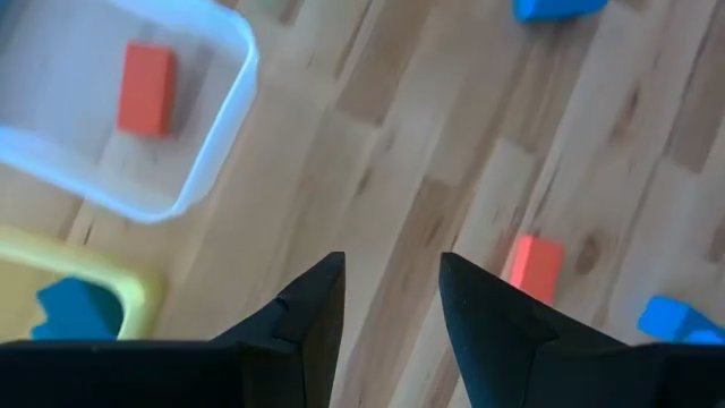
1. How does the arm need to move the fingertips, in the gripper frame, to reach the red block @ (150, 67)?
a: 0.156 meters to the right, 0.060 meters down and 0.166 meters forward b: 0.156 meters to the right, 0.060 meters up and 0.166 meters forward c: 0.156 meters to the left, 0.060 meters down and 0.166 meters forward d: 0.156 meters to the left, 0.060 meters up and 0.166 meters forward
d
